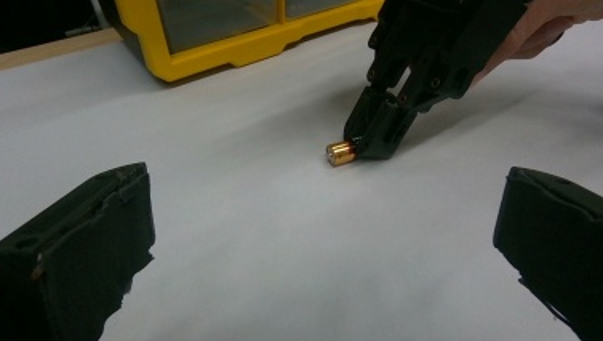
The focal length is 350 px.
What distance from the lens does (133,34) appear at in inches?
11.21

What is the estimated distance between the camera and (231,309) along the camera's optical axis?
16.6 centimetres

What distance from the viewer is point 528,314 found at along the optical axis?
0.551 feet

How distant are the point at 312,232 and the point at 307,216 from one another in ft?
0.038

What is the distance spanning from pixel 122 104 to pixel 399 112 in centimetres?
22.2

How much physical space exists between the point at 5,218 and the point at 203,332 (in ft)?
0.477

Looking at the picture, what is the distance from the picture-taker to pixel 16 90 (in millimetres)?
298

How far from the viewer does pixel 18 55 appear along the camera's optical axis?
0.347 m

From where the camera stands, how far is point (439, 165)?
0.239 meters

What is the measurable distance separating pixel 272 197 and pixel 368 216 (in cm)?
5.9

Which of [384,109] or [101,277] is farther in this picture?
[384,109]

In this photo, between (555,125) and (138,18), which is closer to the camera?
(138,18)

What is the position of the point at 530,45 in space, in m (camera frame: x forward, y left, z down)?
(0.224, -0.146, -0.080)

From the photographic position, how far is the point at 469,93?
11.98 inches

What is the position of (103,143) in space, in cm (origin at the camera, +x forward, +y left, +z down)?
(25.0, 14.6, -2.0)

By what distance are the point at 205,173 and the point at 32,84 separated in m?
0.211

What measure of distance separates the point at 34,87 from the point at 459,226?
362 millimetres

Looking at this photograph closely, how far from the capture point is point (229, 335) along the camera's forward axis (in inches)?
6.20

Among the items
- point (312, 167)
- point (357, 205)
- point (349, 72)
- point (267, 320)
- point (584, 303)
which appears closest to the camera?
point (584, 303)

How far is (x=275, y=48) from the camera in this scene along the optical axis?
13.61 inches

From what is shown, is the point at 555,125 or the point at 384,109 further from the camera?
the point at 555,125

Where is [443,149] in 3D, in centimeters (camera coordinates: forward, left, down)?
(25.1, -10.2, -1.5)

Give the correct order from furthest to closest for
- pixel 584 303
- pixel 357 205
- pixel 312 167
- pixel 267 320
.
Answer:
pixel 312 167 > pixel 357 205 > pixel 267 320 > pixel 584 303
